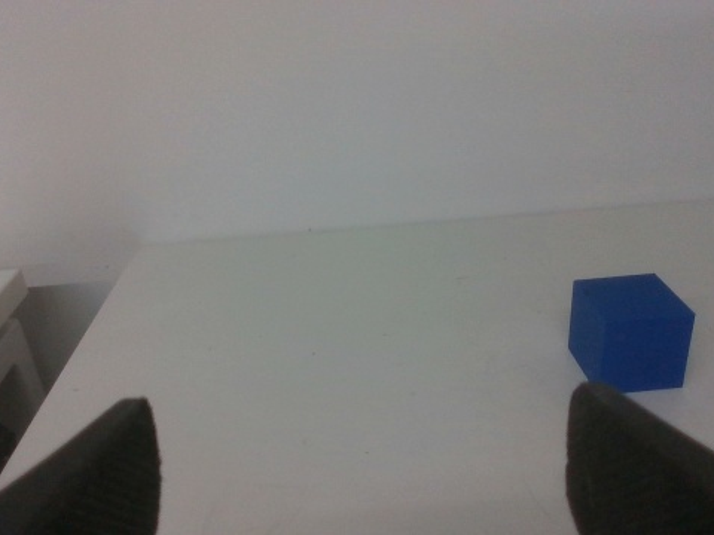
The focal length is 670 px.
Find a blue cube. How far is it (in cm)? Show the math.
Location: (632, 318)
Edges: (570, 332), (690, 332)
Size in pixels = 690 − 570 = 120 px
Actual size ≈ 7.0 cm
Depth = focal length × actual size ÷ size in pixels = 670 × 7.0 ÷ 120 = 39.1 cm
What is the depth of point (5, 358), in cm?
61.7
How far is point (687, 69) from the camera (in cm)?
59.4
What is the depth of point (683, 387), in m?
0.398
